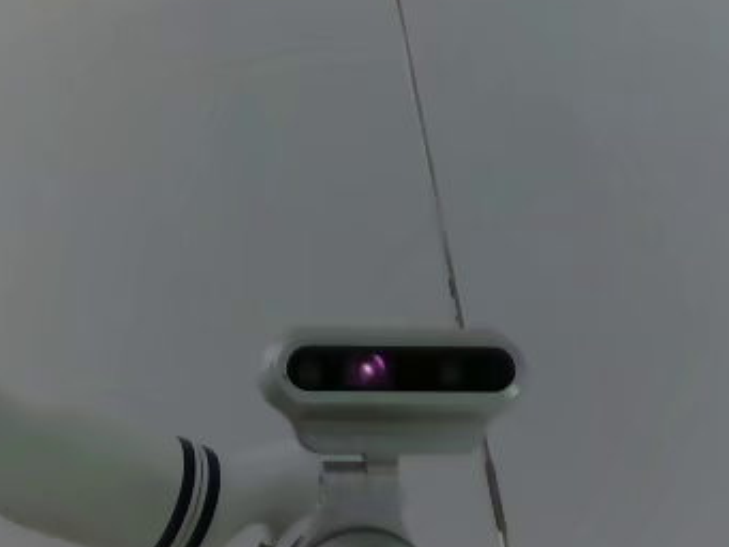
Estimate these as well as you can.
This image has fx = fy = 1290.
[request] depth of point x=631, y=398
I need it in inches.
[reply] 31.3 in
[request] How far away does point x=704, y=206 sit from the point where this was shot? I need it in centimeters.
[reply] 79.9 cm
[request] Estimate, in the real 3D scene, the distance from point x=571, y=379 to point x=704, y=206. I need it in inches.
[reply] 5.2 in
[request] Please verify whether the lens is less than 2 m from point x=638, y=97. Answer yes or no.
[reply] yes
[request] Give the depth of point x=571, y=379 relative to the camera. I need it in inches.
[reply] 31.3 in
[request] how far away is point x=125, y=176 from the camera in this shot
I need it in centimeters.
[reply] 79.3 cm
